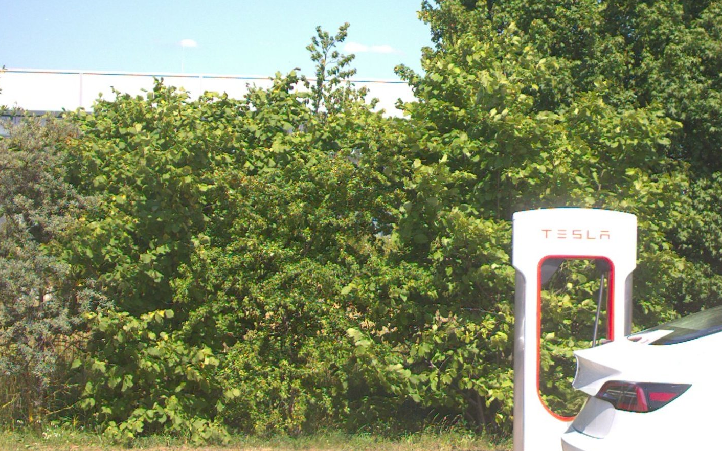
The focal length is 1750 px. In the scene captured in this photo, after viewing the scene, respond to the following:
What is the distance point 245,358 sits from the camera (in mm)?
13712

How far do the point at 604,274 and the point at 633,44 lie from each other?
9.44ft

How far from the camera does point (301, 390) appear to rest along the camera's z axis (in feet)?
44.6

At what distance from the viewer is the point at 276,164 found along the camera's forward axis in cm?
1427

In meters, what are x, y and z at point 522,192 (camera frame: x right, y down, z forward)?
(1.24, -0.25, 13.42)

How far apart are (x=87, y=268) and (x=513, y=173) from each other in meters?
3.29

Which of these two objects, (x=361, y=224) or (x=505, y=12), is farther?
(x=505, y=12)

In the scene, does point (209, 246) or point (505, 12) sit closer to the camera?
point (209, 246)

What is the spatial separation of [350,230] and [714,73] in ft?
13.7

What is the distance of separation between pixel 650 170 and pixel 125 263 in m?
4.17

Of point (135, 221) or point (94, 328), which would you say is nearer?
point (135, 221)

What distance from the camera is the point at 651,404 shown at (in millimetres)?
8877

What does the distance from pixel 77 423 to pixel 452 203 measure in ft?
11.5

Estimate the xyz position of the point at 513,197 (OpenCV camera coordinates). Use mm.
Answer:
(1171, -215, 13415)

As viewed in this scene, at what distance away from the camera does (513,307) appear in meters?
13.6

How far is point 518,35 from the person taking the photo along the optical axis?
47.4 ft

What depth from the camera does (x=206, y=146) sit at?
12.8m

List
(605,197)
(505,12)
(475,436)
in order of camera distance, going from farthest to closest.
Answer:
1. (505,12)
2. (475,436)
3. (605,197)

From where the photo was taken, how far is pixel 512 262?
1310 cm

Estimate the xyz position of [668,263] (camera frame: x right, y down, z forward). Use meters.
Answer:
(2.38, 0.29, 13.52)

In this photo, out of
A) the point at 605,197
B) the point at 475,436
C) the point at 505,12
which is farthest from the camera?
the point at 505,12

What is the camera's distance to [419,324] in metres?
13.7

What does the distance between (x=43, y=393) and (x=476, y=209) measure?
15.1 feet
